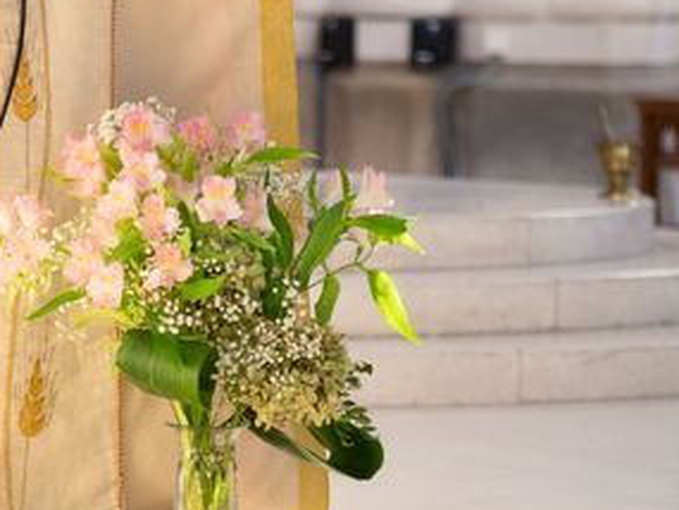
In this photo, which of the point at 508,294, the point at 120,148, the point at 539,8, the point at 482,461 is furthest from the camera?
the point at 539,8

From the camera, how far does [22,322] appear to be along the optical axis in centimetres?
462

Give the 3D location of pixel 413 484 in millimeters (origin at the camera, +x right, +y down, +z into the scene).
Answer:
(159, 495, 6449)

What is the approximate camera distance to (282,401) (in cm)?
441

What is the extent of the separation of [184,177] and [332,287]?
290 mm

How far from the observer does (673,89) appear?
1339cm

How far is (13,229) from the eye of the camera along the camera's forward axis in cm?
449

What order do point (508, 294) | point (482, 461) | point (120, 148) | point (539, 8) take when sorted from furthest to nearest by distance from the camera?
point (539, 8) → point (508, 294) → point (482, 461) → point (120, 148)

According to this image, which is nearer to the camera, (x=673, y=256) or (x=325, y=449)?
(x=325, y=449)

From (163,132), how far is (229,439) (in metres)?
0.48

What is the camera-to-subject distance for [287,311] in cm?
455

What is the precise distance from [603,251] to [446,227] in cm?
66

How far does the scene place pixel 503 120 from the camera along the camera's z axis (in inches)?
520

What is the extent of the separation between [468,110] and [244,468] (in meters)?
8.51

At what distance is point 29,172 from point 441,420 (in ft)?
10.0

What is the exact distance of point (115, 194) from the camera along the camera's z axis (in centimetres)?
439

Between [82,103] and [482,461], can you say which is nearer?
[82,103]

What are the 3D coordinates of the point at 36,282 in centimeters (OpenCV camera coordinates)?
(-45, 4, 450)

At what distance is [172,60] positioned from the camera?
478cm

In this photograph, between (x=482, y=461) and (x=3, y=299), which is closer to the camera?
(x=3, y=299)

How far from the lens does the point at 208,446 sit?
15.0ft

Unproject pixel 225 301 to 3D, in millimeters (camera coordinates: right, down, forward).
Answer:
(-170, 69, 4466)

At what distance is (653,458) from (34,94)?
262 cm
